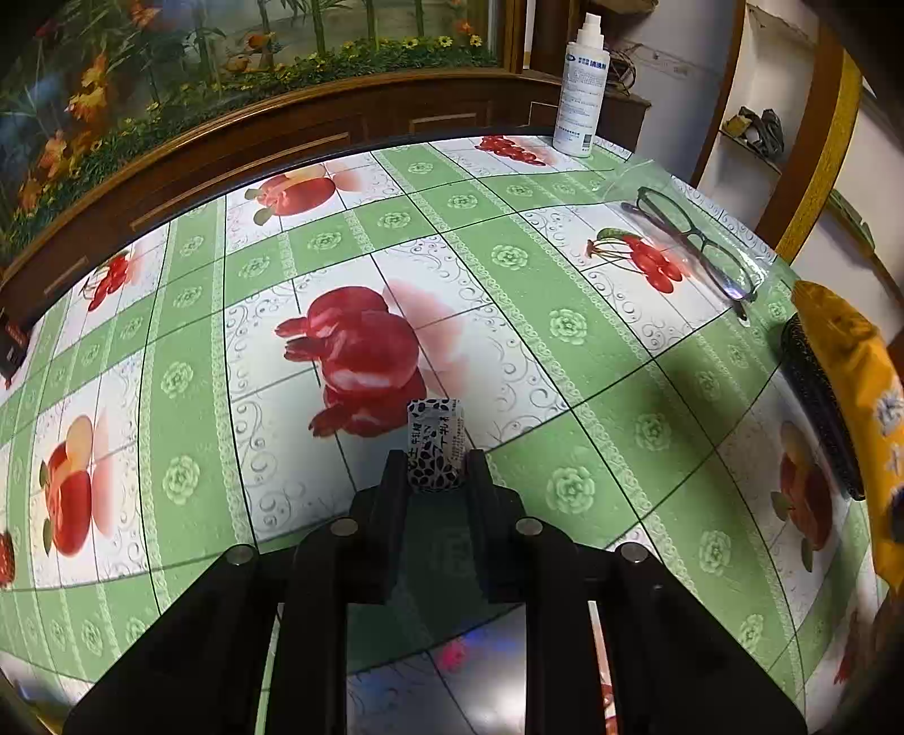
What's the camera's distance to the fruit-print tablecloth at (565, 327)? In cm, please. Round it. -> The fruit-print tablecloth at (565, 327) sits about 17 cm away.
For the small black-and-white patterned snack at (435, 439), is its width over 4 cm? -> No
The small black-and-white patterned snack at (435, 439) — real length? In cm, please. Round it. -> 3 cm end to end.
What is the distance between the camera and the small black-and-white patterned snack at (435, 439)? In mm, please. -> Depth: 119 mm.
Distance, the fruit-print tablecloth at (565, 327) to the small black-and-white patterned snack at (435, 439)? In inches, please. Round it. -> 4 in
